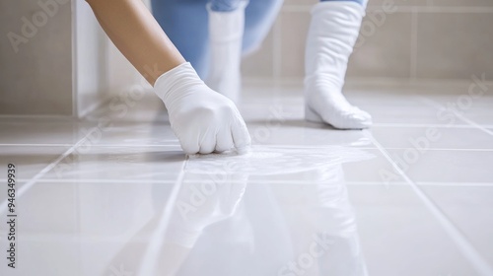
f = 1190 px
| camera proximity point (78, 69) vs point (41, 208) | point (41, 208) |
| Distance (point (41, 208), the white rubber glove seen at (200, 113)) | 0.28m |
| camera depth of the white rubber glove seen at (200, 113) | 1.50m |
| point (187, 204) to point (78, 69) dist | 0.58m |
